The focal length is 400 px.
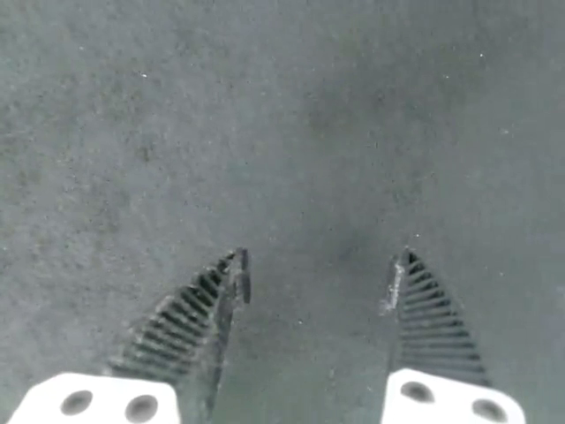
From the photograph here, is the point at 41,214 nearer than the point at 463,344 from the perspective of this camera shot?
No

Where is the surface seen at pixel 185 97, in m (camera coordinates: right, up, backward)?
(-0.047, 0.056, -0.209)

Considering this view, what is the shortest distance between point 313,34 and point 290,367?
0.200m

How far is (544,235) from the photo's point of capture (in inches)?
10.58

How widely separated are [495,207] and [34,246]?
26.9 centimetres

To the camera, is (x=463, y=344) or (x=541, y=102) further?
(x=541, y=102)

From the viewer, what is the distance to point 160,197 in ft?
0.712

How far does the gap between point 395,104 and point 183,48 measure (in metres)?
0.121

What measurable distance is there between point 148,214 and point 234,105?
75mm

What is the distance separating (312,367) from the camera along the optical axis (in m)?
0.260

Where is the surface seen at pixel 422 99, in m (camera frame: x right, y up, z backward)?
(0.084, 0.062, -0.233)

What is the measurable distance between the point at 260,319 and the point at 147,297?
69mm

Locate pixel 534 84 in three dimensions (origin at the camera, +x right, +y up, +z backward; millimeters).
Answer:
(156, 74, -244)

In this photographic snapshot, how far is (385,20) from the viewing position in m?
0.220

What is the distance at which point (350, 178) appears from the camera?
9.27 inches

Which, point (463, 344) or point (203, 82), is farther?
point (203, 82)

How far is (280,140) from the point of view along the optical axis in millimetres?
223

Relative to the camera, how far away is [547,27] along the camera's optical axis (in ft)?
0.783

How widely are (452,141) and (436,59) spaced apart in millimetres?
49

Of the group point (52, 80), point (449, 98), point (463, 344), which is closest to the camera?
point (463, 344)

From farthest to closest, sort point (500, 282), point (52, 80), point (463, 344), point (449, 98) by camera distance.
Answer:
point (500, 282) > point (449, 98) > point (52, 80) > point (463, 344)

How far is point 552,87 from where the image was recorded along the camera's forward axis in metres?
0.247

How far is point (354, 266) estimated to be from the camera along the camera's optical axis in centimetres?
24.8
